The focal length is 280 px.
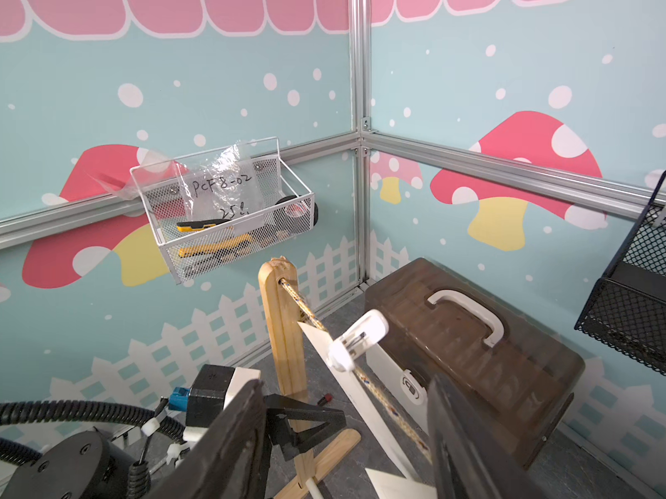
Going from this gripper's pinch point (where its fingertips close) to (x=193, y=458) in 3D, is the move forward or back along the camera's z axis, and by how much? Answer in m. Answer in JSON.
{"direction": "back", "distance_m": 0.033}

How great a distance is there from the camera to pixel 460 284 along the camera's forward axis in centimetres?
52.7

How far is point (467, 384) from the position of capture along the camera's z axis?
0.38 meters

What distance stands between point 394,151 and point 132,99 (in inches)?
18.81

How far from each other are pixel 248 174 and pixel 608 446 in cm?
78.7

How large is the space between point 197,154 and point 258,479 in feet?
1.55

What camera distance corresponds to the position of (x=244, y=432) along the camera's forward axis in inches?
3.00

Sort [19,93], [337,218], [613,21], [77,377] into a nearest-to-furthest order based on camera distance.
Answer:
[613,21]
[19,93]
[77,377]
[337,218]

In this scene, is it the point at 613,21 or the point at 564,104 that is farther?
the point at 564,104

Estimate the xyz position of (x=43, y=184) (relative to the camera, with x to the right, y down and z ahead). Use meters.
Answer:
(-0.410, -0.087, 0.408)

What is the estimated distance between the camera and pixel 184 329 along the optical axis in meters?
0.63

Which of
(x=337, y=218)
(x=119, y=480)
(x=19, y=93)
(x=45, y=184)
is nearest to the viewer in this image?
(x=119, y=480)

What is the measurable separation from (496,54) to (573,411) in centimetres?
61.6

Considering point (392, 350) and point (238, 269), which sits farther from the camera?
point (238, 269)

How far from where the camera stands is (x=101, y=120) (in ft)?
1.37

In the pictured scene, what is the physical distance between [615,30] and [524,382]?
1.401ft

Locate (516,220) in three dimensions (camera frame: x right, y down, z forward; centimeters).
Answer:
(33.0, -4.9, 48.9)

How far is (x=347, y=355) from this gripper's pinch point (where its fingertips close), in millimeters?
103

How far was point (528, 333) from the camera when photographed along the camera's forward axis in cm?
43.2

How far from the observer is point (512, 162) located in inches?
17.52

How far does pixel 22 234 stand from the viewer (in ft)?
1.32

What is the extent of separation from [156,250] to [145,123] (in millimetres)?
210

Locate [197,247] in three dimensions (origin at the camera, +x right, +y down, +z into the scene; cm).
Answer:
(-19.9, -0.3, 41.7)

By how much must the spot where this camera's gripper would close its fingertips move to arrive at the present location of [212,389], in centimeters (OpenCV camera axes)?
(-10.7, 6.4, 15.0)

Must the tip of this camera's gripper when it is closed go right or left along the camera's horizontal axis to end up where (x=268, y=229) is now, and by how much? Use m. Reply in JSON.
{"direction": "left", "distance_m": 0.114}

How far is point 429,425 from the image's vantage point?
0.09 m
